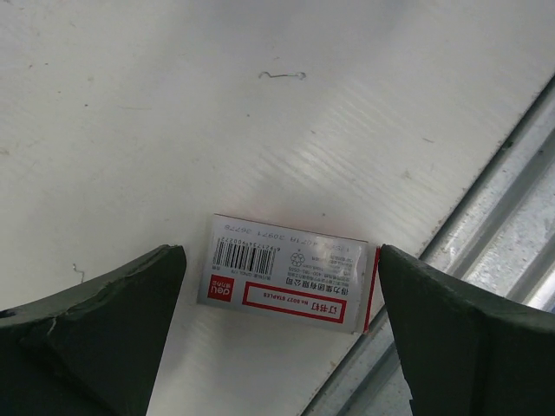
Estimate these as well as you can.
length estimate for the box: 73 mm
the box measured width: 37 mm
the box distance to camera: 142 mm
